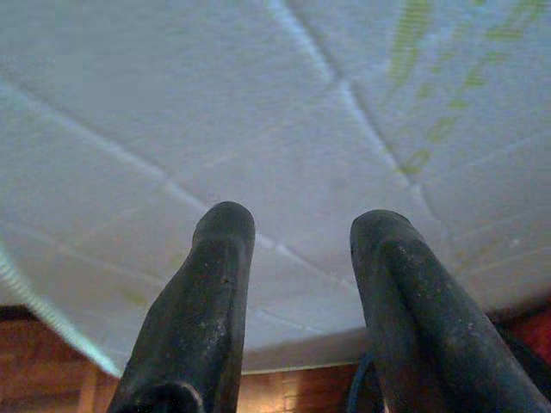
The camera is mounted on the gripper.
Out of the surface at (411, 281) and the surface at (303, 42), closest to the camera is the surface at (411, 281).
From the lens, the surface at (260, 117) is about 16.6cm away.
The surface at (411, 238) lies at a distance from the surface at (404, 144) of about 13.2cm.
